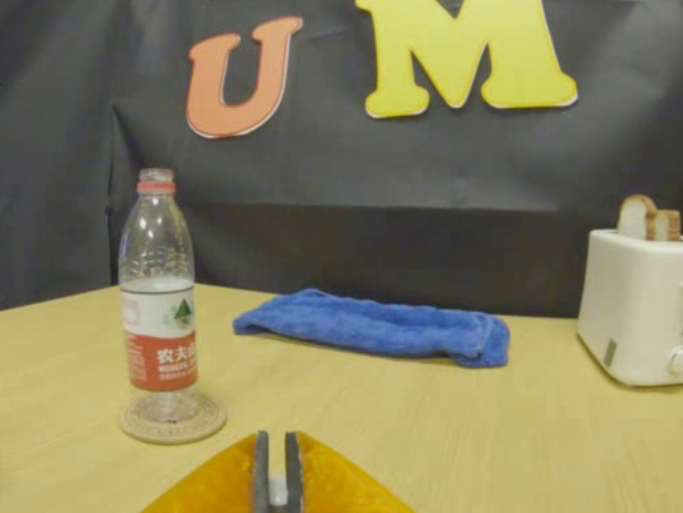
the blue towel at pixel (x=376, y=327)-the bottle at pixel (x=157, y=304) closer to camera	The bottle
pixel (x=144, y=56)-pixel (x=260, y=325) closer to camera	Pixel (x=260, y=325)
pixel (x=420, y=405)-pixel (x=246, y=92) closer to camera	Pixel (x=420, y=405)
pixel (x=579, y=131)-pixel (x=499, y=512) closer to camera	Pixel (x=499, y=512)
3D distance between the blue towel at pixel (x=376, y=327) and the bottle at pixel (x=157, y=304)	324 millimetres
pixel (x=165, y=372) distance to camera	314 millimetres
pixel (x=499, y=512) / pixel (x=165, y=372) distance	273 millimetres
